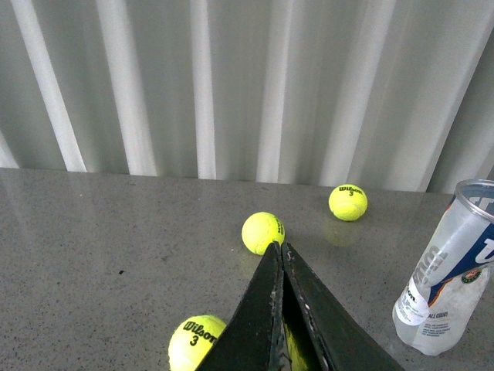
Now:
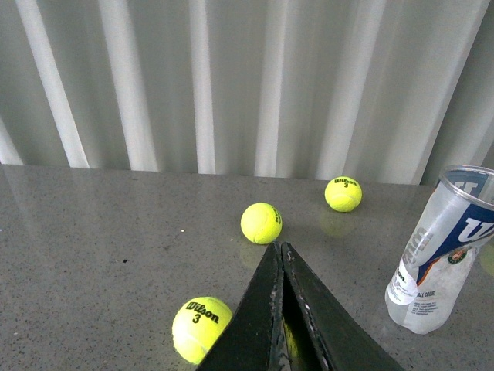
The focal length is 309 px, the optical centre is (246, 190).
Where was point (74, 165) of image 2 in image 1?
[71, 168]
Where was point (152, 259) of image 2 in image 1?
[149, 270]
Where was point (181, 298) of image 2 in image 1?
[179, 314]
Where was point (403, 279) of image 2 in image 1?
[413, 299]
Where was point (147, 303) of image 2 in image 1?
[142, 319]
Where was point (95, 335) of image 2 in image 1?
[87, 354]
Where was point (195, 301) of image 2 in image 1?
[193, 320]
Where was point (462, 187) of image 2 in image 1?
[478, 202]
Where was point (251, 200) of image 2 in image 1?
[252, 207]
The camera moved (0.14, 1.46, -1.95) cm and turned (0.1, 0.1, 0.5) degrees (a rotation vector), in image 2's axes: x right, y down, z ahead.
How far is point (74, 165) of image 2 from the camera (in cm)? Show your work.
Same point in image 1: (71, 168)
Lens distortion: small
Without the rotation = (71, 168) rotated by (-0.1, -0.1, -0.5) degrees = (70, 170)
Disparity in y = 170 - 165 = 5 px, too small to triangulate
Depth by eye ≈ 71.3 cm
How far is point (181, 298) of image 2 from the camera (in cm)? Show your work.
Same point in image 1: (179, 314)
Lens distortion: small
Without the rotation = (179, 314) rotated by (-0.1, -0.1, -0.5) degrees = (179, 315)
Disparity in y = 315 - 298 = 17 px
Pixels from centre = 315 - 190 = 125 px
Depth = (focal length * move down - pixels from centre * move ahead) / disparity = (309 * 1.46 - 125 * (-1.95)) / 17 = (451.14 - (-243.75)) / 17 = 694.89 / 17 = 40.9 cm
